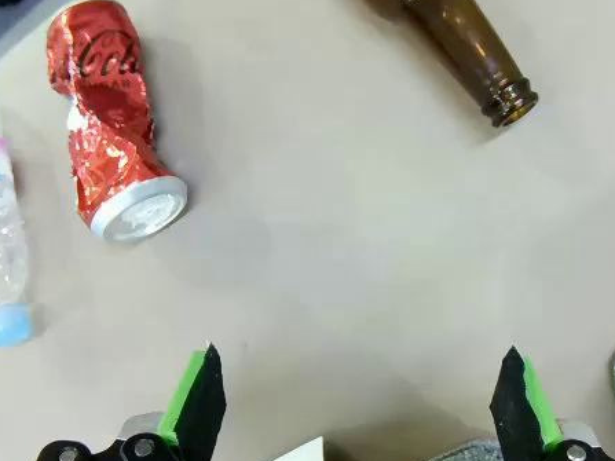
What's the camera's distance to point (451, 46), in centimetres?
The camera is 21.7 centimetres from point (451, 46).
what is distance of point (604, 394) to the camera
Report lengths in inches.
8.3 inches or so.
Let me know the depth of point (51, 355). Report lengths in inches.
Looks like 10.7 inches.
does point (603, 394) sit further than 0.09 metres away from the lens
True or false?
true
